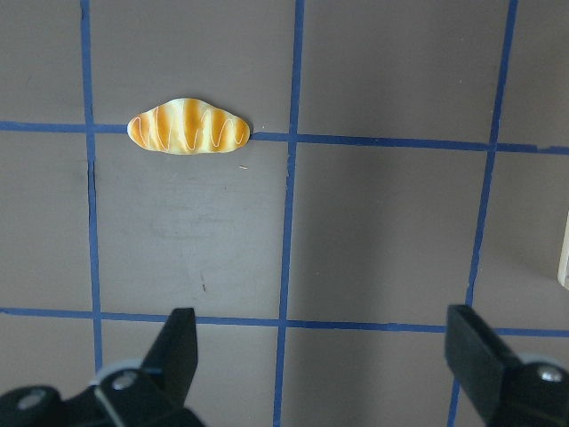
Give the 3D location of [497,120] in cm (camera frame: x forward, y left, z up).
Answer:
(48.9, -24.2, 10.8)

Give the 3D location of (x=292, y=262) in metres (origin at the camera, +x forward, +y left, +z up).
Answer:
(0.522, 0.000, -0.064)

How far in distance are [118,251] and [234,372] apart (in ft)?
0.714

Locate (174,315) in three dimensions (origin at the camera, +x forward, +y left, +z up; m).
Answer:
(0.135, 0.038, -0.033)

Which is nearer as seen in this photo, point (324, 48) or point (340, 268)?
point (324, 48)

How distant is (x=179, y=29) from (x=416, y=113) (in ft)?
0.942

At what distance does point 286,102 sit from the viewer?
19.01 inches

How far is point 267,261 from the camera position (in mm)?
522

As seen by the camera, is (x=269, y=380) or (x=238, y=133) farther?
(x=269, y=380)

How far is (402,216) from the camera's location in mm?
511

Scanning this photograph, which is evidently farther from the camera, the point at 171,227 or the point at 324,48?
the point at 171,227

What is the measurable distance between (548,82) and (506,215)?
6.37 inches

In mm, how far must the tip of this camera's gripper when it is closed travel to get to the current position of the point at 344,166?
355

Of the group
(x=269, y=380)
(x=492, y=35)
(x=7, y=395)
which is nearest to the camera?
(x=7, y=395)

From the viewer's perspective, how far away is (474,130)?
19.32 inches

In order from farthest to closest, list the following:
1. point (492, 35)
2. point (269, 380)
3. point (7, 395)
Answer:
point (269, 380) → point (492, 35) → point (7, 395)

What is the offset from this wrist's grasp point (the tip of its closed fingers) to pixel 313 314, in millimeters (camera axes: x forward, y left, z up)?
(377, -16, -93)

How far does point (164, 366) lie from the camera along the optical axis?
109 mm

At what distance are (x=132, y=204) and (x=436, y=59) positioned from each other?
0.395 m

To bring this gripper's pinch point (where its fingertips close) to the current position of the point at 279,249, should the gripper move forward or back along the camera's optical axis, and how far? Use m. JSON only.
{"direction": "forward", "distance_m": 0.359}

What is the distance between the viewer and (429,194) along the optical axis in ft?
1.659

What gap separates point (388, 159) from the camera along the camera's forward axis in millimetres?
497

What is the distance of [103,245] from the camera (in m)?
0.516

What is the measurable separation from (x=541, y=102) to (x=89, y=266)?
58.1 cm

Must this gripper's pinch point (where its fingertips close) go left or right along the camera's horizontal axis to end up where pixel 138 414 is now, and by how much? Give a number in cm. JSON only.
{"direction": "left", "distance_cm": 4.3}

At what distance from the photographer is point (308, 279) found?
1.728 ft

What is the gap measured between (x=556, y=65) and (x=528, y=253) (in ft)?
0.738
